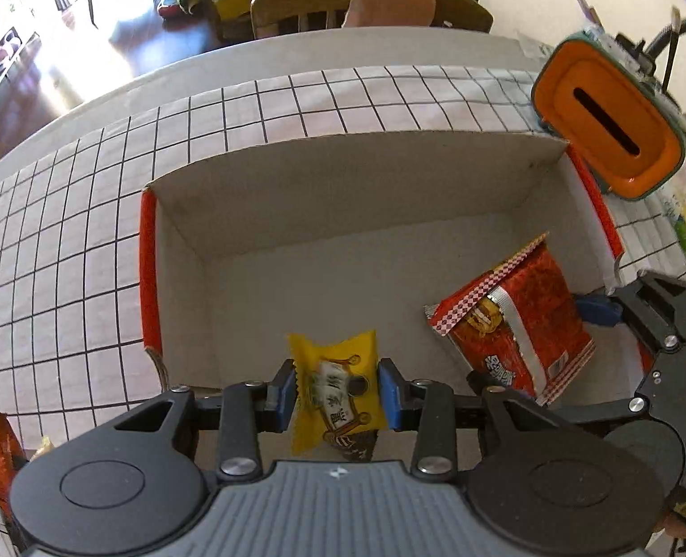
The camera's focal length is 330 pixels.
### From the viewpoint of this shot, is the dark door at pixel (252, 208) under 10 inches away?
I can't find the dark door in this picture.

### Point to a yellow snack packet.
(336, 383)

### In this picture, how far from the camera is the spot at pixel (314, 397)?
I'd say 5.4 inches.

